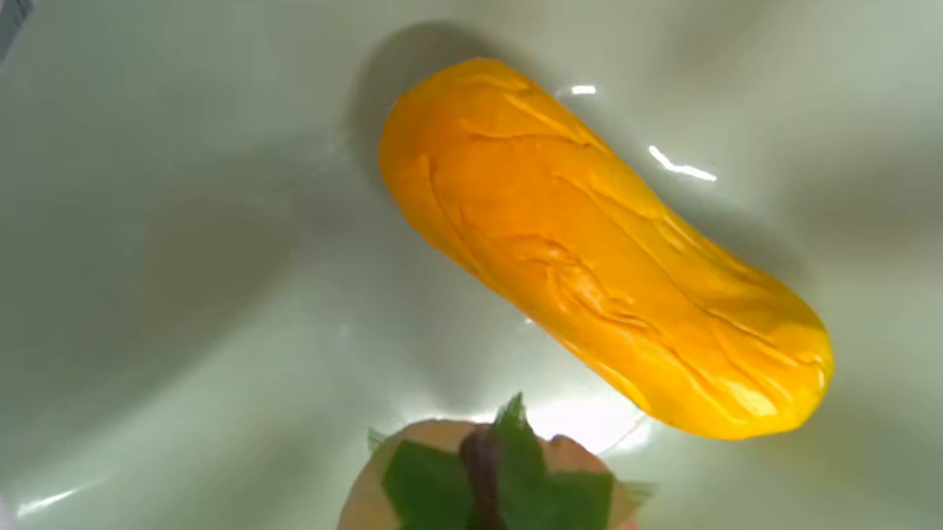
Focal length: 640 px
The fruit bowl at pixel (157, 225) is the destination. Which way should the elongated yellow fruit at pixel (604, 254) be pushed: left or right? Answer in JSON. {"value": "left"}
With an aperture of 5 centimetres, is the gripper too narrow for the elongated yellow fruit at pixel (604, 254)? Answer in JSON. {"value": false}
